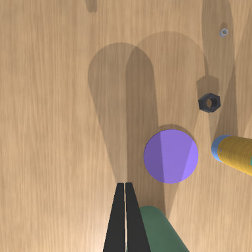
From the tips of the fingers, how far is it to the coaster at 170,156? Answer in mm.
124

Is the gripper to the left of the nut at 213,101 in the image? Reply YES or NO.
YES.

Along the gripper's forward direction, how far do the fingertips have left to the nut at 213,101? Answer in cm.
10.1

